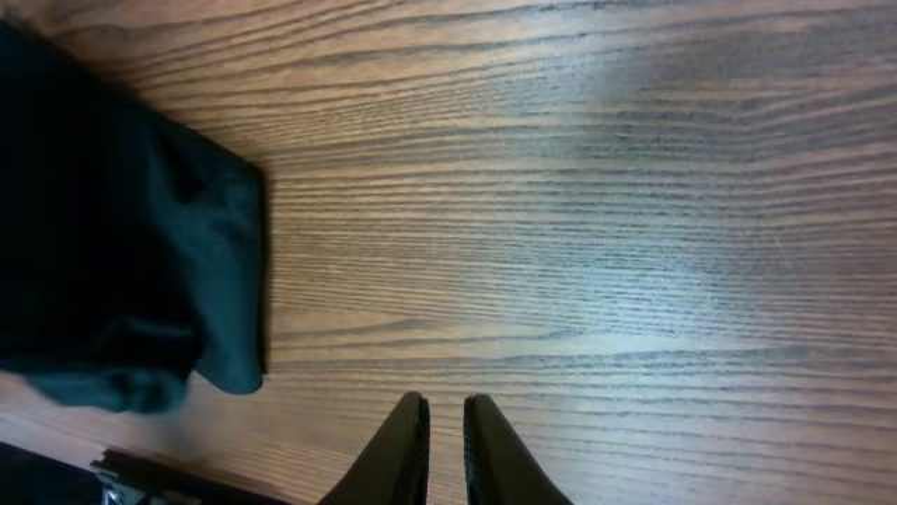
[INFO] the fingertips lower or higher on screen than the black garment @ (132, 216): lower
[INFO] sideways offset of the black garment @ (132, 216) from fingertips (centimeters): 16.1 to the left
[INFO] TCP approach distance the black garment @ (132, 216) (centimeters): 14.5
